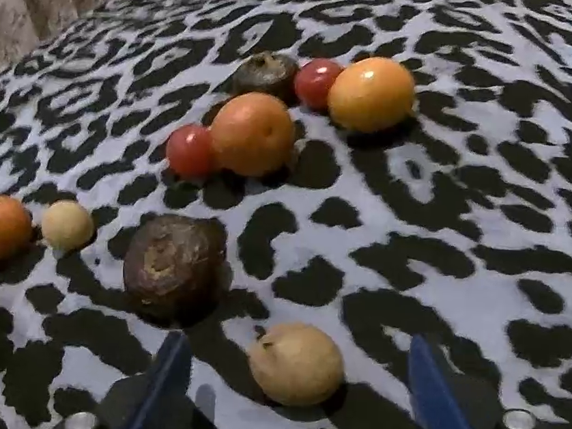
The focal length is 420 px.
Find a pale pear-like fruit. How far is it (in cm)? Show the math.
Pixel: (296, 363)
Opposite edges: (265, 331), (327, 398)
Size in the image = √((327 − 265)² + (398 − 331)²) = 91 px
Actual size ≈ 2.8 cm
Depth = focal length × actual size / size in the image = 420 × 2.8 / 91 = 12.9 cm
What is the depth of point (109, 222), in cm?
19.9
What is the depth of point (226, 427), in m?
0.12
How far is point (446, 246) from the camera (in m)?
0.15
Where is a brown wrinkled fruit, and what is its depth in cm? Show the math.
Pixel: (173, 268)
Opposite edges: (165, 320), (180, 215)
Size in the image = √((180 − 165)² + (320 − 215)²) = 106 px
Actual size ≈ 4.1 cm
Depth = focal length × actual size / size in the image = 420 × 4.1 / 106 = 16.2 cm
